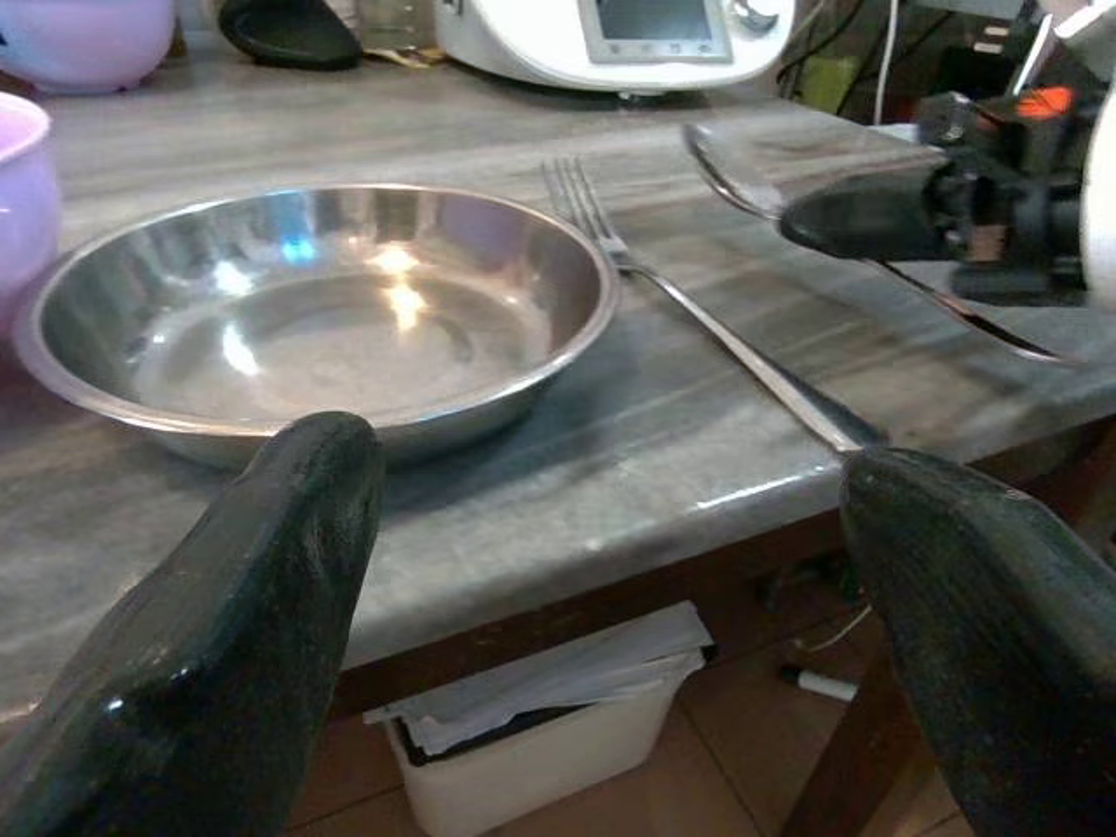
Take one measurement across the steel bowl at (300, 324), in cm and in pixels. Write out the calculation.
Actual size: about 14.9 cm
Edges: (14, 334), (610, 315)
Size in pixels = sqrt((610 - 14)^2 + (334 - 315)^2) = 596 px
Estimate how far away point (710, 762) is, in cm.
86.4
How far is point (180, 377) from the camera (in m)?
0.199
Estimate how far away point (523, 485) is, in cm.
18.3
